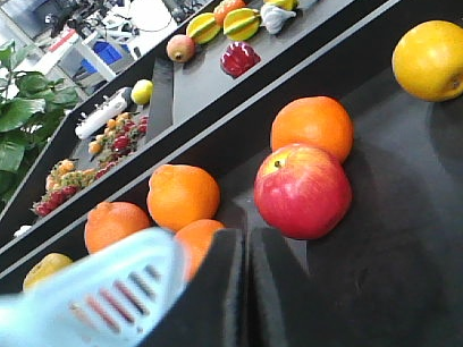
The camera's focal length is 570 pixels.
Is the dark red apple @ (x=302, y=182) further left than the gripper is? no
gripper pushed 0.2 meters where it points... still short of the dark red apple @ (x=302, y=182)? yes
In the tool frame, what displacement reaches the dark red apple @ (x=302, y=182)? 0.056 meters right; 0.161 meters down; 0.374 meters forward
